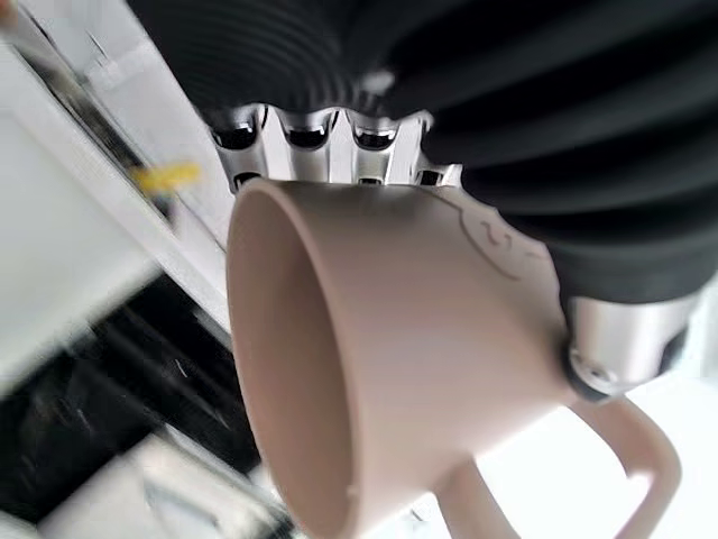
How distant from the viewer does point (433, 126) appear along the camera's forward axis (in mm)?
61

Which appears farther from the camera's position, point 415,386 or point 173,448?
point 173,448

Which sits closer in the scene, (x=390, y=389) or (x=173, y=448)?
(x=390, y=389)

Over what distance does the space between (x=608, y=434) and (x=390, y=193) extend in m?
0.091

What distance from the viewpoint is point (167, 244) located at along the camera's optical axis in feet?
2.042

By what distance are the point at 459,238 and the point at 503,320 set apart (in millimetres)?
24

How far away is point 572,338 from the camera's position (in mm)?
81

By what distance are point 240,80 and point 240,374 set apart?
11.2 centimetres

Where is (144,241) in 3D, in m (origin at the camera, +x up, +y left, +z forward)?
(0.080, 0.384, 0.616)

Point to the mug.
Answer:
(393, 372)

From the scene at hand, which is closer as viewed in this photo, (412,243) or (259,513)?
(412,243)

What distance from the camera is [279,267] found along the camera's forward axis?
0.460 ft

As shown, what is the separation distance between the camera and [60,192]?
0.560 metres

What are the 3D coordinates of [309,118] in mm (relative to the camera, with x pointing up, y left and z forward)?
(50, 16, 104)

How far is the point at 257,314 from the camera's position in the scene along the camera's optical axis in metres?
0.145

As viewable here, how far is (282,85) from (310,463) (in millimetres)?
115

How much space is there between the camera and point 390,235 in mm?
83

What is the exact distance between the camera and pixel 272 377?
5.69 inches
